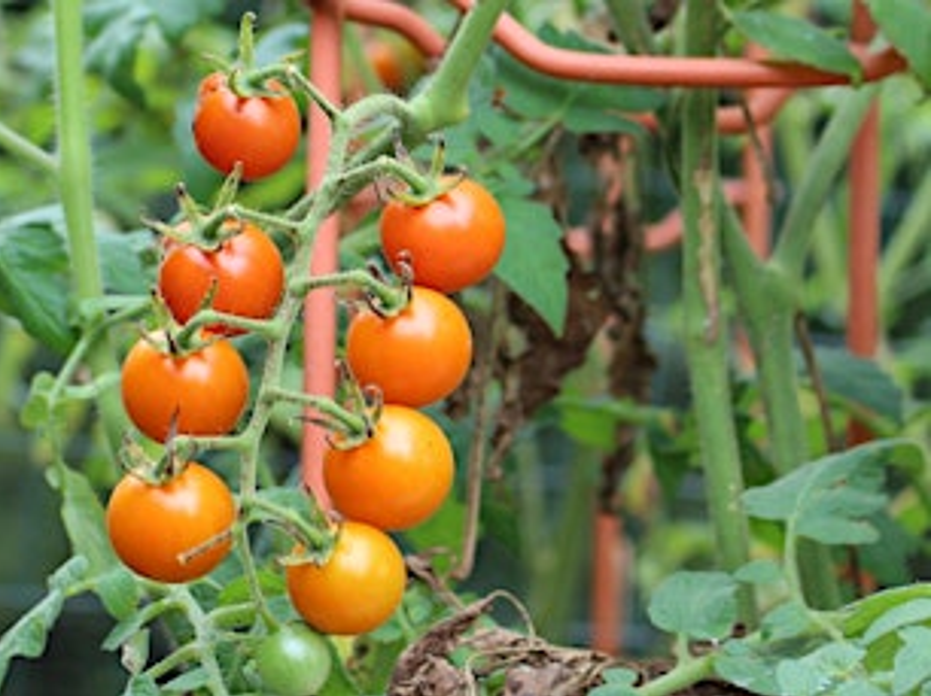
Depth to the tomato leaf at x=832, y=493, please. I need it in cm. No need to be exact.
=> ~80cm
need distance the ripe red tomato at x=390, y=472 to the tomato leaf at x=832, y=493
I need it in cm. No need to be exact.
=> ~17cm
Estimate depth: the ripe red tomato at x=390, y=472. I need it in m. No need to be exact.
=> ~0.68m
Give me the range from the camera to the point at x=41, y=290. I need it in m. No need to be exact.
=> ~0.85m
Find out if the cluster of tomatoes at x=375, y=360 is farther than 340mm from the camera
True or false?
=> True
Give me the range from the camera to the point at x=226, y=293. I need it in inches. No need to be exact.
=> ~27in
